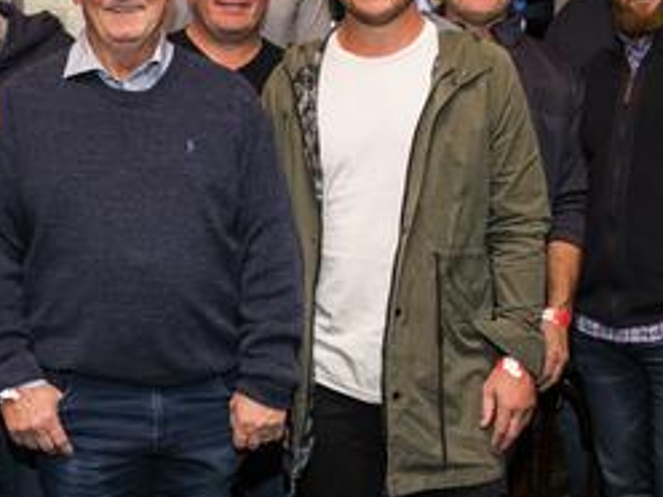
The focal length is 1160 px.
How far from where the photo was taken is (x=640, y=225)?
2411mm

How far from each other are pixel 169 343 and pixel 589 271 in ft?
3.33

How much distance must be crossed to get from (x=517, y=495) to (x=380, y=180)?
1.57 metres

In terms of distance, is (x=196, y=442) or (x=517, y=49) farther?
(x=517, y=49)

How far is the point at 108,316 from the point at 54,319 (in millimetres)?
102

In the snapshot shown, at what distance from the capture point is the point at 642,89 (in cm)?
242

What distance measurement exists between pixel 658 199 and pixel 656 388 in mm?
401

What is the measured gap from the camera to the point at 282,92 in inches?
86.4

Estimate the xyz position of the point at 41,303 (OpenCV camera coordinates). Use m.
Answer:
(-0.49, 0.09, 1.95)

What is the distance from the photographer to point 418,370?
6.85 feet

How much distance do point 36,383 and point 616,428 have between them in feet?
4.26

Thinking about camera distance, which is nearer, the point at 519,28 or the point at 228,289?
the point at 228,289

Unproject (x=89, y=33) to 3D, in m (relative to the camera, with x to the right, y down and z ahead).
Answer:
(-0.42, -0.37, 1.97)

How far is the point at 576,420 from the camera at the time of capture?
10.6 feet

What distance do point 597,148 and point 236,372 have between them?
3.21 feet

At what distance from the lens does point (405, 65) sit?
6.98 feet

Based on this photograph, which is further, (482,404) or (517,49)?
(517,49)

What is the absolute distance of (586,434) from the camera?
116 inches

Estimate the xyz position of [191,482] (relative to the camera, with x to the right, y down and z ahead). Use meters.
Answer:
(-0.25, 0.41, 2.03)

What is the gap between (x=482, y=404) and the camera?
214 centimetres

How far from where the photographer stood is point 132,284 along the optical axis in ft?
6.26
